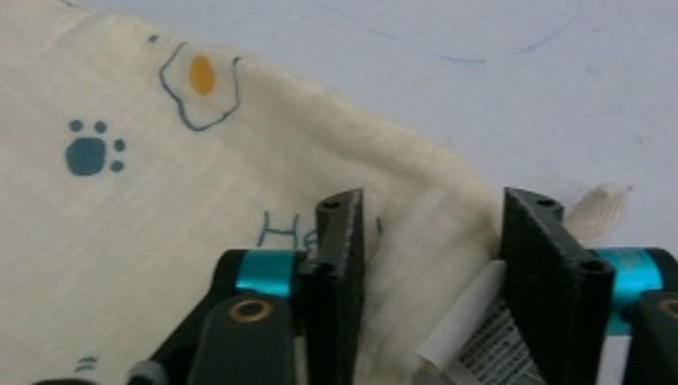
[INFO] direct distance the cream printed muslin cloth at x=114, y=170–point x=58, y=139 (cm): 1.7
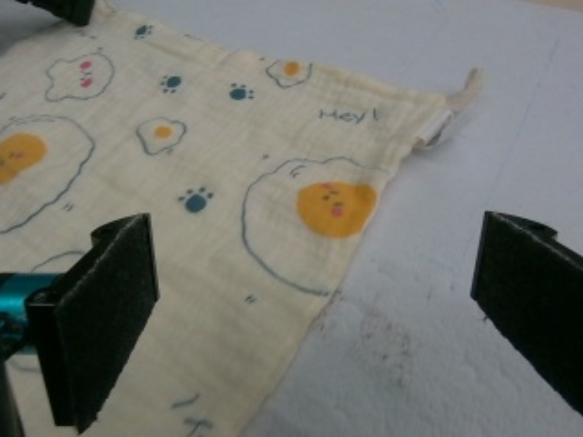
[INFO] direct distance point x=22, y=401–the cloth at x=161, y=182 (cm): 10.6
